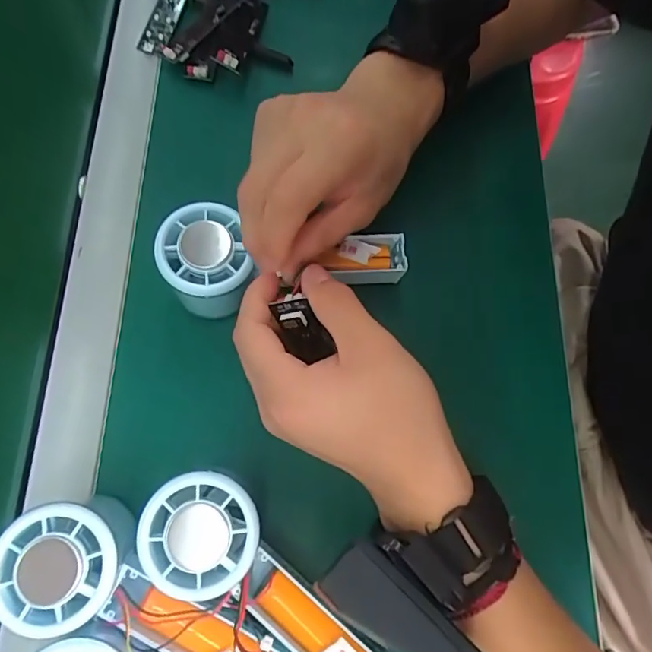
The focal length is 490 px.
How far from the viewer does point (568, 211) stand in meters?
1.54

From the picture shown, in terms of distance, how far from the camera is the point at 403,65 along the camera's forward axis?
0.936 ft

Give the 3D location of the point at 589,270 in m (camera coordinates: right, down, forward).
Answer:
(0.239, -0.050, 0.450)

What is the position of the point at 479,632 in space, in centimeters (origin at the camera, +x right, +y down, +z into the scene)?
(6.9, 13.8, 23.0)

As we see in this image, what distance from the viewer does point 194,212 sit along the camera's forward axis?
11.01 inches

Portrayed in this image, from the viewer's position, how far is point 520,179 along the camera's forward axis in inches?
18.03

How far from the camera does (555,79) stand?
2.237 feet

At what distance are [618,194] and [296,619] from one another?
163.3 centimetres

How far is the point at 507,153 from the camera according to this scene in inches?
17.04

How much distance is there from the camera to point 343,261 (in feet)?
1.02

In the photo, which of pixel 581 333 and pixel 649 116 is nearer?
pixel 581 333

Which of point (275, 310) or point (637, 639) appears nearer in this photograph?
point (275, 310)

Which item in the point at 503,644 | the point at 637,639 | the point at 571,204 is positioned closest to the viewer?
the point at 503,644

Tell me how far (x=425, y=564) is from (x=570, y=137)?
5.043ft

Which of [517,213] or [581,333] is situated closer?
[581,333]

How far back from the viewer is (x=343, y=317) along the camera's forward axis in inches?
9.40

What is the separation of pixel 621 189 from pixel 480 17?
4.884ft

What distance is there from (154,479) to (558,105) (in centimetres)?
76.3

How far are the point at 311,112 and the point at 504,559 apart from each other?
23.2cm

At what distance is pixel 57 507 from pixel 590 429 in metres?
0.38

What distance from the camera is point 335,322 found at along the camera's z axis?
23.9 cm

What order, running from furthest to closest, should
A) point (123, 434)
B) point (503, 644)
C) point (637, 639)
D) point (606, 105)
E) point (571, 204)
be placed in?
1. point (571, 204)
2. point (606, 105)
3. point (637, 639)
4. point (123, 434)
5. point (503, 644)

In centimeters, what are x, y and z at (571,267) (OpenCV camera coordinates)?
(22.6, -5.4, 45.7)
